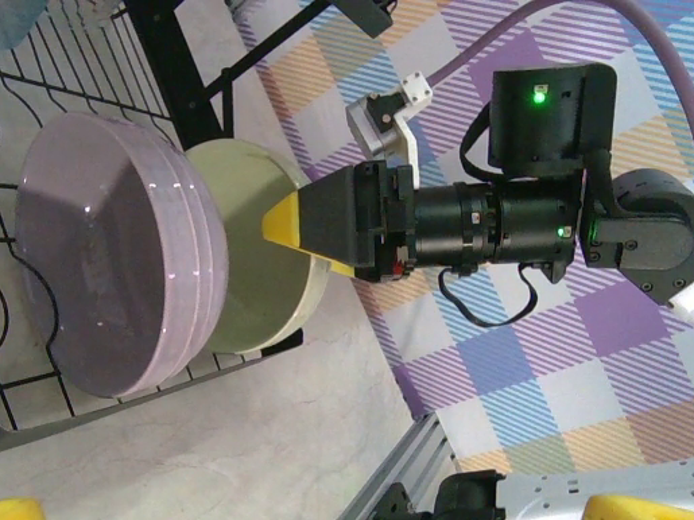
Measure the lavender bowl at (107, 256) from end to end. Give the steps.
True size: about 14.2 cm
Opposite edges: (75, 111), (164, 378)
Apparent size = sqrt((164 - 75)^2 + (378 - 111)^2) = 281 px
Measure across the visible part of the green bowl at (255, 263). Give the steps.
True size: about 14.2 cm
Opposite edges: (249, 141), (272, 343)
Apparent size = sqrt((272 - 249)^2 + (343 - 141)^2) = 203 px
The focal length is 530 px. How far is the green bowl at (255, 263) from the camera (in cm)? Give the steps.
Distance from the camera = focal length * true size / apparent size = 530 * 14.2 / 203 = 37.1 cm
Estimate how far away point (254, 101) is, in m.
0.73
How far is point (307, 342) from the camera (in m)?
0.61
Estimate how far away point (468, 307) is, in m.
0.79
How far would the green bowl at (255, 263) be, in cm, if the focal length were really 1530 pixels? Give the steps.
Distance from the camera = focal length * true size / apparent size = 1530 * 14.2 / 203 = 107.0 cm
